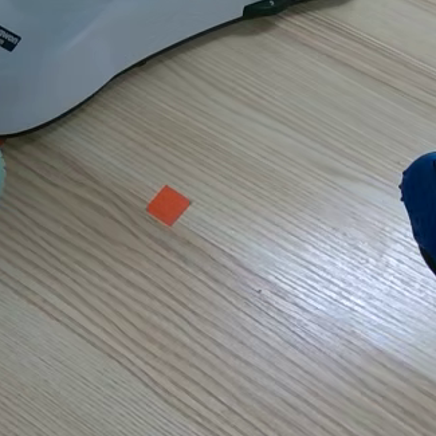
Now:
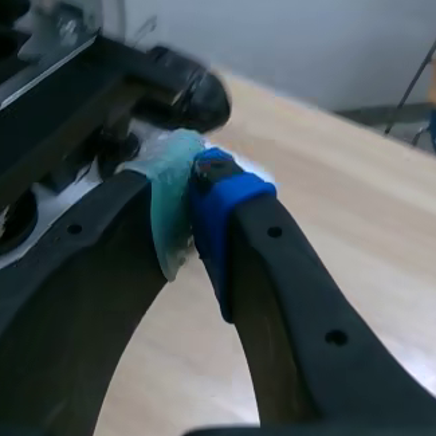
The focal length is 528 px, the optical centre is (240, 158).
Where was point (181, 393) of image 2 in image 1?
[281, 148]
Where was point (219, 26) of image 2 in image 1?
out of view
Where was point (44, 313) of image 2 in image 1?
on the gripper
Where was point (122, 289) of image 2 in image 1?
on the gripper
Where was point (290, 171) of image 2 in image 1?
out of view
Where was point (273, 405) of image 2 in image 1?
on the gripper
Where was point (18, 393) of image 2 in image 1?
on the gripper
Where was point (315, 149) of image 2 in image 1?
out of view
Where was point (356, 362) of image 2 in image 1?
on the gripper
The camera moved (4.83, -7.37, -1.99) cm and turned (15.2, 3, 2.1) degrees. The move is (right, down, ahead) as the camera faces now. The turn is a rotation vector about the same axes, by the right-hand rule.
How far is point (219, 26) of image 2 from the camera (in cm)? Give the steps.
In image 1: out of view, so can't triangulate
Depth ~ 139.5 cm
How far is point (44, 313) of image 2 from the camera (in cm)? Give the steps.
In image 1: it moves with the camera, so can't triangulate
Depth ~ 7.5 cm
